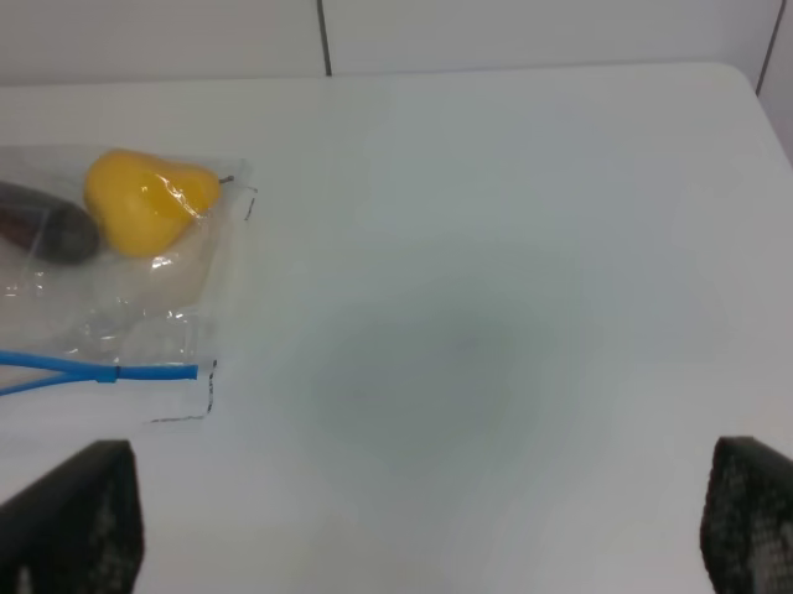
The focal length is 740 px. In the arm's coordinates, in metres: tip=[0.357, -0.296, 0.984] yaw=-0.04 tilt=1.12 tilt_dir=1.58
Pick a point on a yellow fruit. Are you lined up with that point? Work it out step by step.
Yellow fruit: pixel (144, 198)
Going straight down, the gripper lands: below the picture
Error right in the picture ~ -0.189 m
Error up in the picture ~ 0.324 m
Picture right, in the arm's axes = (cos(yaw), sin(yaw)) = (cos(-0.04), sin(-0.04)) = (0.999, -0.040)
Picture up, in the arm's axes = (-sin(yaw), cos(yaw)) = (0.040, 0.999)
Move = error right * picture right + error up * picture up = -0.189 * (0.999, -0.040) + 0.324 * (0.040, 0.999) = (-0.176, 0.331) m
Target = tip + move = (0.357, -0.296) + (-0.176, 0.331) = (0.181, 0.035) m
Distance to move = sqrt((-0.176)**2 + 0.331**2) = 0.375 m
Lined up (within 0.02 m)? 0.375 >= 0.02, so no
